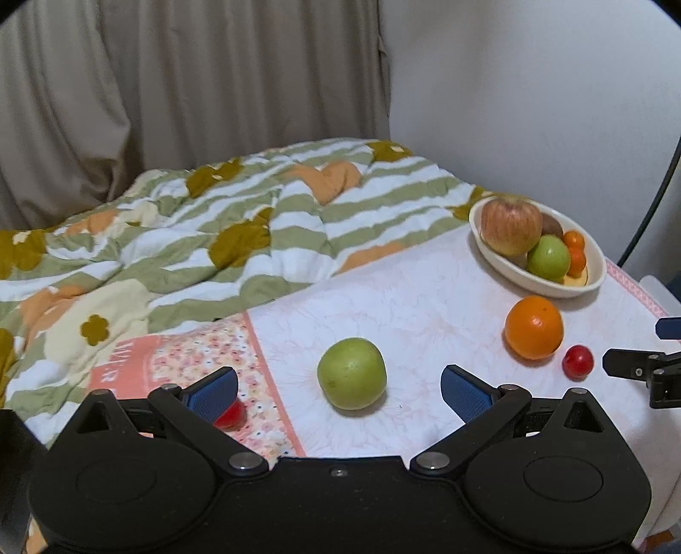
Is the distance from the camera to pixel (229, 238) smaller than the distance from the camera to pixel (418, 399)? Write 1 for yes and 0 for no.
0
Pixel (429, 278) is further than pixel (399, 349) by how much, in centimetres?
6.3 centimeters
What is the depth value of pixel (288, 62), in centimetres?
105.2 centimeters
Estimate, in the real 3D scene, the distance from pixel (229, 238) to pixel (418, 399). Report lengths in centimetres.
59.2 centimeters
